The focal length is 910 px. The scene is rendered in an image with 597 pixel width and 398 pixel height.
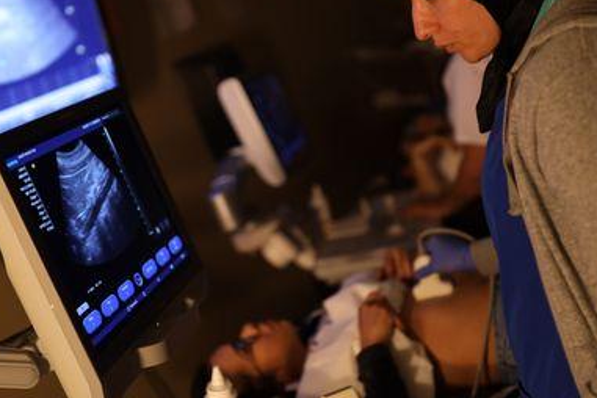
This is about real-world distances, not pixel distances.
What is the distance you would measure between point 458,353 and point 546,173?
816 mm

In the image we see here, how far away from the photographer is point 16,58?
179cm

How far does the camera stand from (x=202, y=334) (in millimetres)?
2411

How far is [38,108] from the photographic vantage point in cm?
185

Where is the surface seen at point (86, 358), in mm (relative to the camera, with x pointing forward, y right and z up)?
(1184, -276, -208)

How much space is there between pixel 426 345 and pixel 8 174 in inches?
37.5

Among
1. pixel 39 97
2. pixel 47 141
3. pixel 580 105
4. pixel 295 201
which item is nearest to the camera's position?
pixel 580 105

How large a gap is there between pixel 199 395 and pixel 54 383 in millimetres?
309

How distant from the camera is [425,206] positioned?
2.71 meters

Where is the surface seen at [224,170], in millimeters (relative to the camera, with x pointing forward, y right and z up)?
(2281, -185, 73)

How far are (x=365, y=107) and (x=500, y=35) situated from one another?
101 inches

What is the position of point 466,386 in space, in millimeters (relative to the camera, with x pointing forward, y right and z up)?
(1791, 322, -361)

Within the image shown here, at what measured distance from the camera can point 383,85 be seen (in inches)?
149

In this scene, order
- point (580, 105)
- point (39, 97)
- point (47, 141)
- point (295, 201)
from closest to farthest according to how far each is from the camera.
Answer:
point (580, 105) → point (47, 141) → point (39, 97) → point (295, 201)

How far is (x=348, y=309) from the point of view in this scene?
6.52 ft

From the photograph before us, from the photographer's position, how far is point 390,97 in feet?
12.0

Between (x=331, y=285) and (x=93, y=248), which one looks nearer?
(x=93, y=248)

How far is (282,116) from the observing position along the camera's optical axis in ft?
7.79

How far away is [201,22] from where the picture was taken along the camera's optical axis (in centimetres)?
272

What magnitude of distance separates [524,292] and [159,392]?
3.57ft

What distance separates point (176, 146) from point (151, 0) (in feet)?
1.36

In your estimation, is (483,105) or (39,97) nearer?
(483,105)

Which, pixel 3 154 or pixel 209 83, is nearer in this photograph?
pixel 3 154
